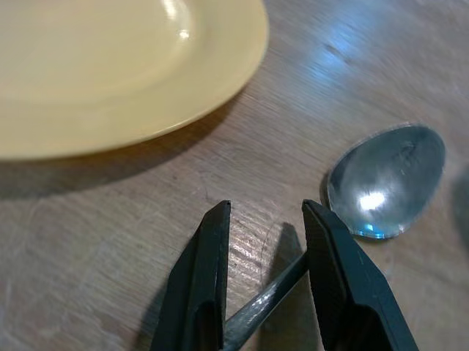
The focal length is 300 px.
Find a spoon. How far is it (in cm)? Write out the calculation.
Pixel: (386, 180)
Opposite edges: (357, 145), (421, 211)
Apparent size = √((421 - 357)² + (211 - 145)²) = 92 px
Physical size ≈ 3.6 cm
Distance from the camera = focal length · physical size / apparent size = 300 · 3.6 / 92 = 11.7 cm
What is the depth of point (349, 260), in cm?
7.4
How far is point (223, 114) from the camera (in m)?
0.128
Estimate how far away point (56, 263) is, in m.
0.091
